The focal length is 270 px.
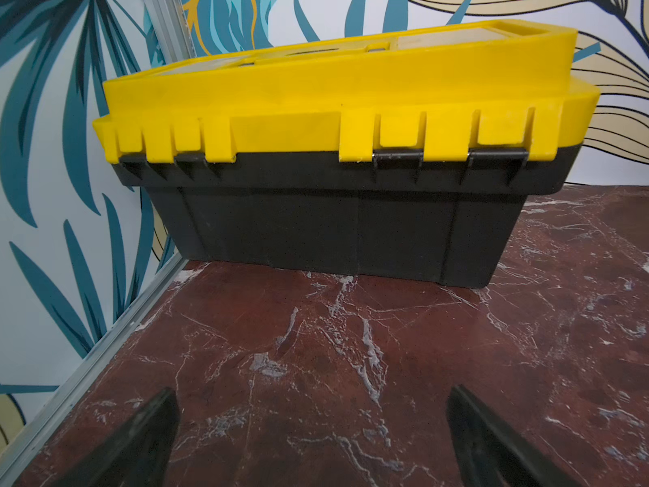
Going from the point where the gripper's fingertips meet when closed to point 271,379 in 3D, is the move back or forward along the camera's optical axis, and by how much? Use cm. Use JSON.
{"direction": "forward", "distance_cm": 11.3}

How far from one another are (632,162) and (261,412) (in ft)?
1.762

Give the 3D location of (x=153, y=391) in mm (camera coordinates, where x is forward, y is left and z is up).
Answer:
(206, 134, -108)

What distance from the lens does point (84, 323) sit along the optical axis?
284 mm

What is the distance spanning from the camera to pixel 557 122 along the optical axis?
15.0 centimetres

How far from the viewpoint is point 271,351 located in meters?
0.226

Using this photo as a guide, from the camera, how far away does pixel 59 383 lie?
260 mm

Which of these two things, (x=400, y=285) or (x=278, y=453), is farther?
(x=400, y=285)

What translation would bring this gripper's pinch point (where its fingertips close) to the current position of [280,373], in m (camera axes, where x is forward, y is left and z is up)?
(0.115, 0.030, -0.045)

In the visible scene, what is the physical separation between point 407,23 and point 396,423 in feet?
1.310

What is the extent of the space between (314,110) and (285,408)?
0.191 m

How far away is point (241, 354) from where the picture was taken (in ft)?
0.739

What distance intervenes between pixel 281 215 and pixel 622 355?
272 mm

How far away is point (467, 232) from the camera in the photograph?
0.217 metres

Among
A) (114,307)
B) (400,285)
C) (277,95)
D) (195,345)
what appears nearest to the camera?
(277,95)

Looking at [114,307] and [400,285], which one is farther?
[114,307]

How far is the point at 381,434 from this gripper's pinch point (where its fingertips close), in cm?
11.2

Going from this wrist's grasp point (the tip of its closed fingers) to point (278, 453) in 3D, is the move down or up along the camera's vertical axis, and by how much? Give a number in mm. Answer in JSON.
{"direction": "down", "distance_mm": 74}

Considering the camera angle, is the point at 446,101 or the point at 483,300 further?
the point at 483,300

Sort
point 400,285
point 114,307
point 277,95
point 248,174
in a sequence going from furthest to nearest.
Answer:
point 114,307 > point 400,285 > point 248,174 > point 277,95

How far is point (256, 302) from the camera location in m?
0.266

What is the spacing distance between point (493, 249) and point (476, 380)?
93mm

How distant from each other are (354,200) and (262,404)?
15.8 cm

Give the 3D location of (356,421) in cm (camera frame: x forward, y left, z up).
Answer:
(18.3, -2.1, -11.1)

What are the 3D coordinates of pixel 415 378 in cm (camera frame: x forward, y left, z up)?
(20.2, -6.6, -9.2)

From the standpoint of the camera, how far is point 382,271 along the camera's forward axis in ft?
0.873

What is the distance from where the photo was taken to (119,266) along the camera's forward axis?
32.4 centimetres
